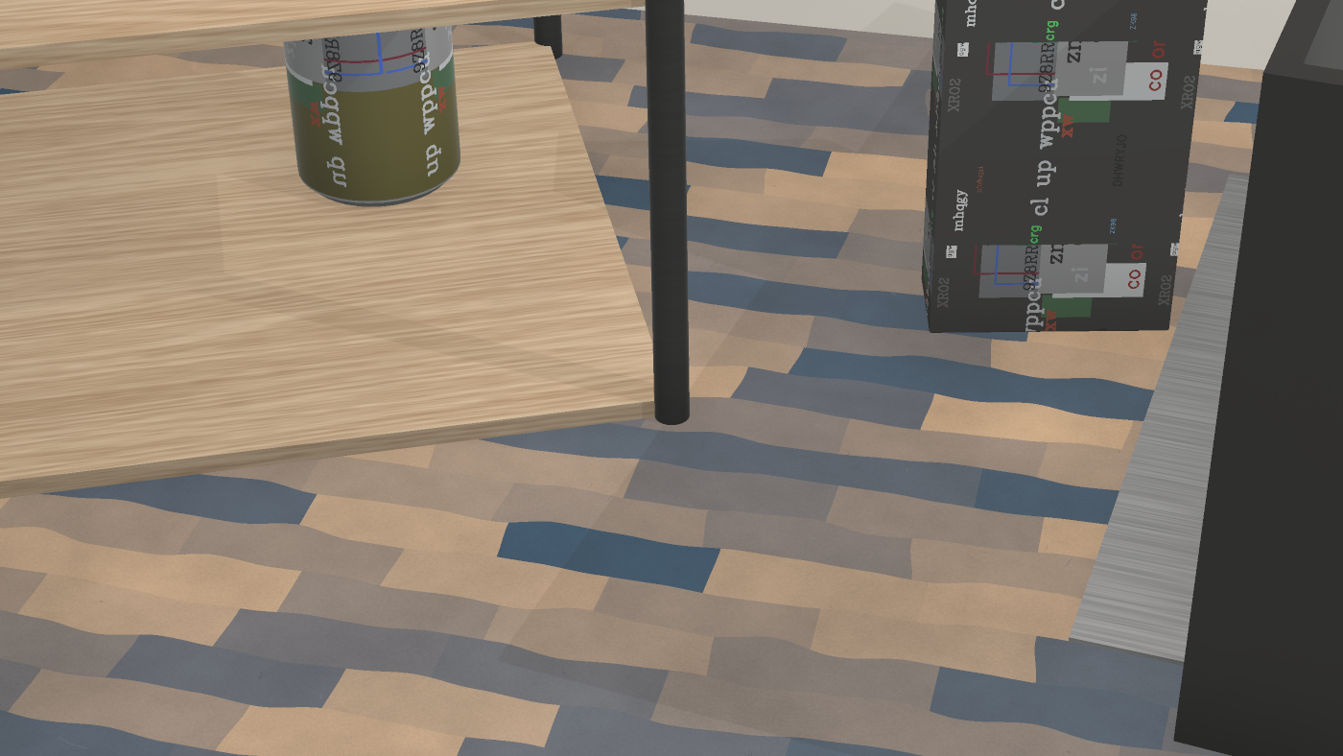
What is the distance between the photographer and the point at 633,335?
896 mm

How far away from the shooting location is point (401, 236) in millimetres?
957

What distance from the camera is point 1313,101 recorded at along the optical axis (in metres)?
0.599

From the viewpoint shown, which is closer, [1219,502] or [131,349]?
[1219,502]

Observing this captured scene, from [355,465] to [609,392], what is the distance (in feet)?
0.306

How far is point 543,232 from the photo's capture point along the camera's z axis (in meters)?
0.958

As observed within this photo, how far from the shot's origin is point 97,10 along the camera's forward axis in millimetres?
763

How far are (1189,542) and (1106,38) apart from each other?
175 mm

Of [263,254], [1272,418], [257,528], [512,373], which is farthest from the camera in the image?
[263,254]

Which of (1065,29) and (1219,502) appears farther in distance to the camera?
(1065,29)

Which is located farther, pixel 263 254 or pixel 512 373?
pixel 263 254

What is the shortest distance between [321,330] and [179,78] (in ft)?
0.727

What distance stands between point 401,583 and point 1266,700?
27.4 cm

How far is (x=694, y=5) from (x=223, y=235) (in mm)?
503

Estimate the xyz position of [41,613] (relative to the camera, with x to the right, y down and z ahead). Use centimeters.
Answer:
(-20.1, 7.5, 78.0)

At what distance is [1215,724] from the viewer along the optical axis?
2.342 feet

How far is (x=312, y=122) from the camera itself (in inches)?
37.75

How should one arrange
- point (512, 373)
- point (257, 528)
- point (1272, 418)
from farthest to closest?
point (512, 373) → point (257, 528) → point (1272, 418)

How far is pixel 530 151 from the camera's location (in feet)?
3.321

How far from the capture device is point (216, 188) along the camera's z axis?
990 mm

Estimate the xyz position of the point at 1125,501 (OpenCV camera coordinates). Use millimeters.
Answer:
(152, 41, 818)

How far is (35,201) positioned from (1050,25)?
415 mm

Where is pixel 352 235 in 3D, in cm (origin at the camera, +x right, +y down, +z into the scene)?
(-12.5, -5.6, 95.8)
